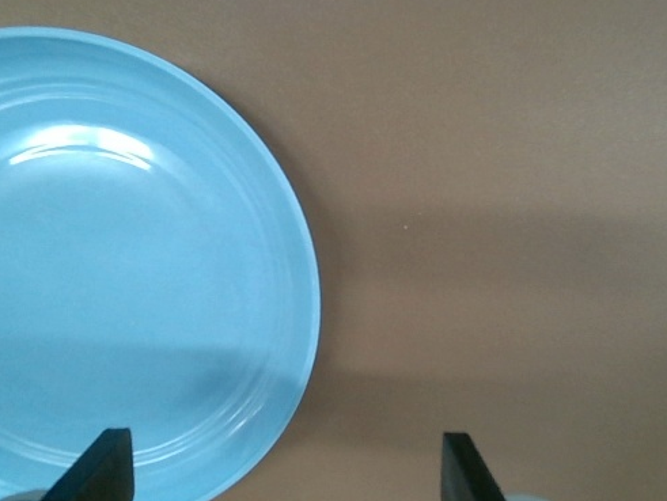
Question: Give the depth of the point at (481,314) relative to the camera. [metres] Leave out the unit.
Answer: 0.231

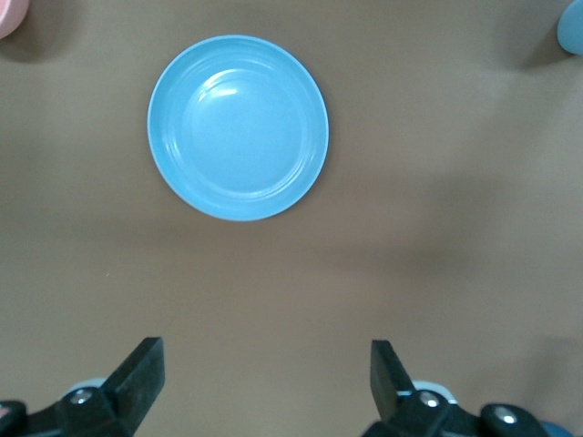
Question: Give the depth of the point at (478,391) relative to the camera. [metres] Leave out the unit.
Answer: 0.520

